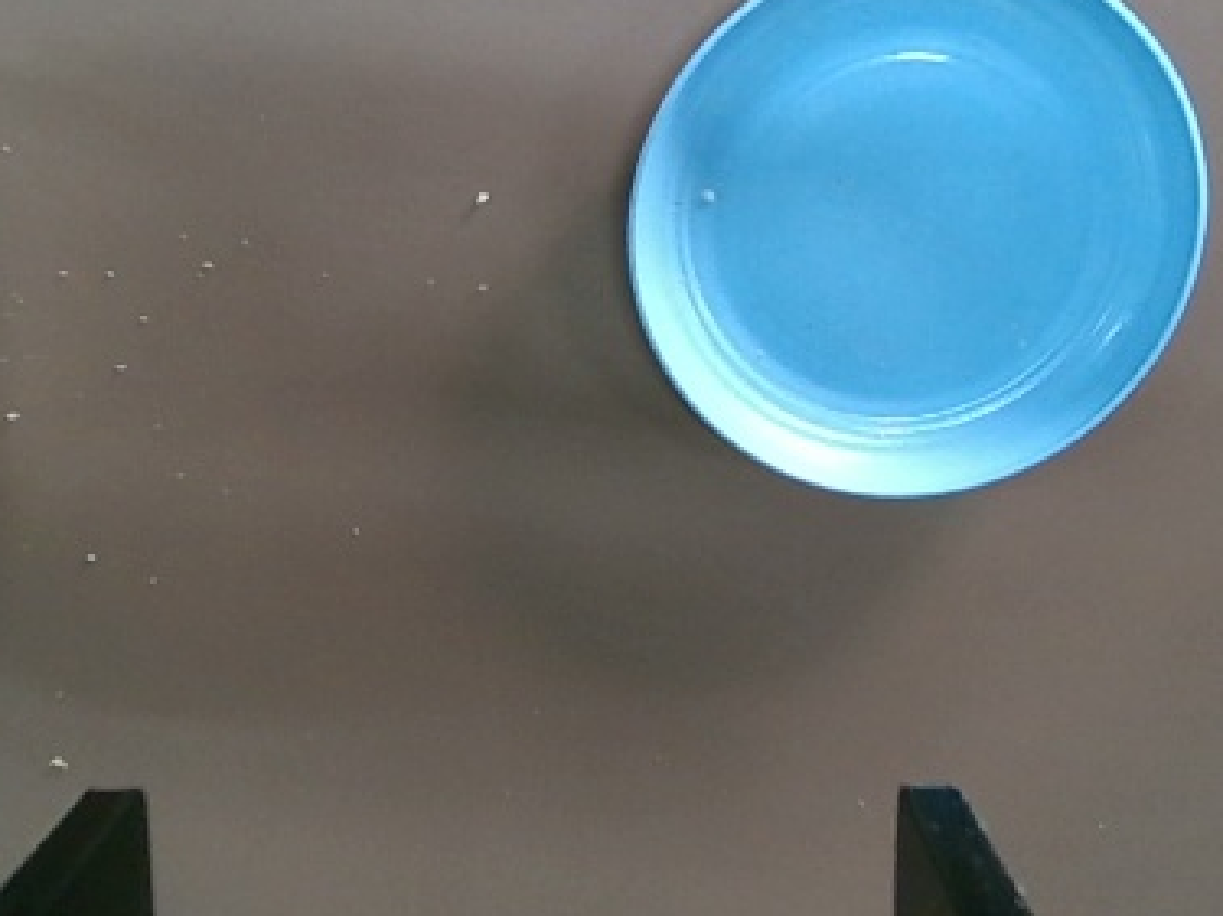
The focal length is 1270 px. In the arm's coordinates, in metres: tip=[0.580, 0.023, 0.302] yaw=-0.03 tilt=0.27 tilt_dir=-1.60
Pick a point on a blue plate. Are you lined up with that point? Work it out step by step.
Blue plate: at (918, 223)
Going straight down, the gripper lands at: (575, 208)
Error right in the image: about 0.122 m
Error up in the image: about -0.007 m
Image right, in the arm's axes = (cos(yaw), sin(yaw)) = (cos(-0.03), sin(-0.03)) = (1.000, -0.030)
Image up, in the arm's axes = (-sin(yaw), cos(yaw)) = (0.030, 1.000)
Move = error right * image right + error up * image up = 0.122 * (1.000, -0.030) + (-0.007) * (0.030, 1.000) = (0.122, -0.011) m
Target = tip + move = (0.580, 0.023) + (0.122, -0.011) = (0.702, 0.012) m
Length of the move = sqrt(0.122^2 + (-0.011)^2) = 0.122 m
Lined up (within 0.02 m)? 0.122 >= 0.02, so no
